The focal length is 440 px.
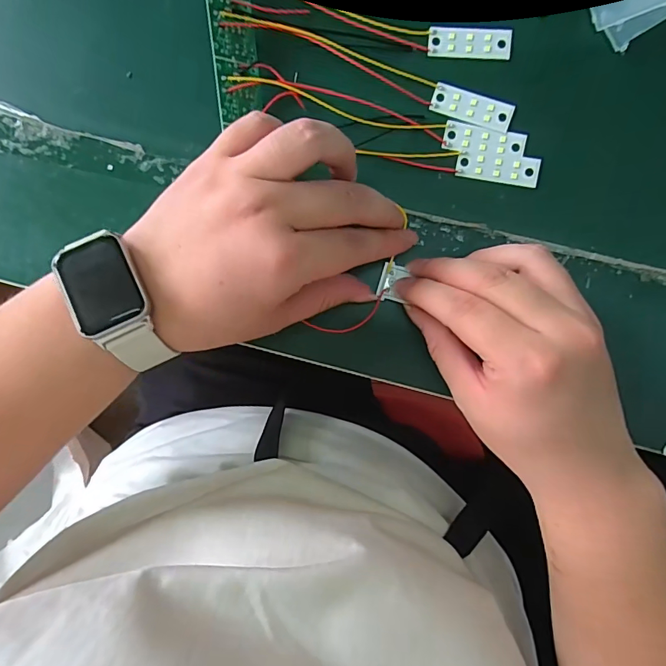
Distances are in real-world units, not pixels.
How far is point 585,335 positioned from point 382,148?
0.145 meters

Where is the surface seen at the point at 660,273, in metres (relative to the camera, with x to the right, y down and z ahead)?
(0.186, -0.034, 0.251)

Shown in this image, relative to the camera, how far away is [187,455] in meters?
0.326

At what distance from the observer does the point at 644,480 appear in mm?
223

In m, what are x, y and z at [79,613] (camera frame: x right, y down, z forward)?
(-0.091, 0.101, 0.159)

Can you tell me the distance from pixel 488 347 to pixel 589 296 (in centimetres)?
9.9

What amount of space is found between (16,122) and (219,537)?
10.55 inches

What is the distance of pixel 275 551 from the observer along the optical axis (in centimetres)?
22.5

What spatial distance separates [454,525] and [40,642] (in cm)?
24.5

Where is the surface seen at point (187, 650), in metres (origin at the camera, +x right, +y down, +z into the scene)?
(-0.052, 0.114, 0.158)

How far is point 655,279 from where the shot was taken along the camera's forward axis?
0.252 meters

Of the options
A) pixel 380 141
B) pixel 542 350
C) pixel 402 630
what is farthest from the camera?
pixel 380 141

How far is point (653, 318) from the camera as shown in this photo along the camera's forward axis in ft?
0.836

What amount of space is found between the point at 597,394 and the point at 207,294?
0.181 metres

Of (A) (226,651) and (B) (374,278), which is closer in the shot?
(A) (226,651)

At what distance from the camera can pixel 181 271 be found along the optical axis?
7.74 inches

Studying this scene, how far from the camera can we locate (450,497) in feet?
1.076

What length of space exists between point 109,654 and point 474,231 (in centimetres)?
25.2

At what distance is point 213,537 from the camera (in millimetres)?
231

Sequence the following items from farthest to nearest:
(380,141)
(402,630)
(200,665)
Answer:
1. (380,141)
2. (402,630)
3. (200,665)

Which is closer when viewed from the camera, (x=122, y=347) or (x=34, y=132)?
(x=122, y=347)

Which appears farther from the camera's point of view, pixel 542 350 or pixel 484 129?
pixel 484 129

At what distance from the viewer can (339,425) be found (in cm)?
35.4
